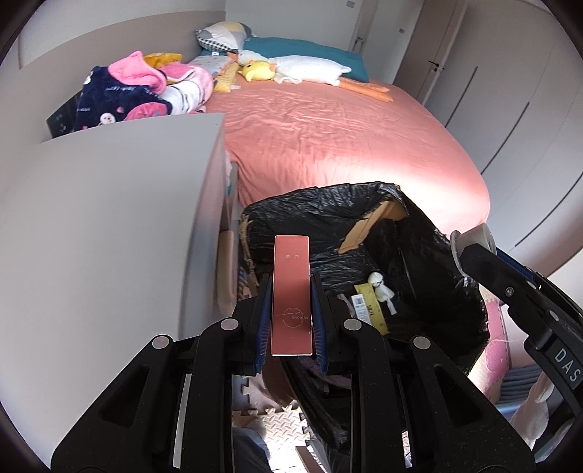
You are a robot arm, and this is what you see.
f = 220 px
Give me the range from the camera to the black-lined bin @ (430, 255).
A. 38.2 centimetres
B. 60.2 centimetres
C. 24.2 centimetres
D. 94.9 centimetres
A. 38.2 centimetres
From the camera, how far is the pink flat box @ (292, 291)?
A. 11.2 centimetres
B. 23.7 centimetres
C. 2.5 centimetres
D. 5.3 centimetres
A. 11.2 centimetres
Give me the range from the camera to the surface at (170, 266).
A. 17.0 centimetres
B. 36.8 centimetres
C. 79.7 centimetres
A. 17.0 centimetres
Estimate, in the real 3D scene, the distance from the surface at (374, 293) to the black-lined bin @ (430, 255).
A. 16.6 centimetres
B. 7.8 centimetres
A. 16.6 centimetres
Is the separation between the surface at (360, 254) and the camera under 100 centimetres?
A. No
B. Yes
B. Yes
